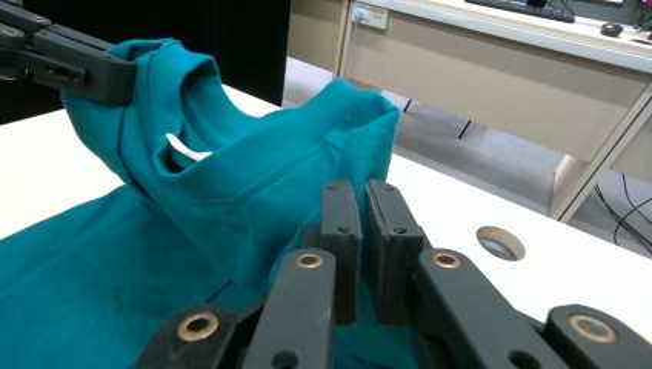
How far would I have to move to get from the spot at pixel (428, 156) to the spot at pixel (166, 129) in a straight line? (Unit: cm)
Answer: About 181.8 cm.
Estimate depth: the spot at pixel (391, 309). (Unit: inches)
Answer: About 3.0 in.
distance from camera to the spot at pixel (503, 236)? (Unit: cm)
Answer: About 35.7 cm.
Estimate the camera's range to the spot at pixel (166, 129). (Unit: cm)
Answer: About 17.3 cm.
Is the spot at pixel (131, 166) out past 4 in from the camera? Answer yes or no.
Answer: Yes.
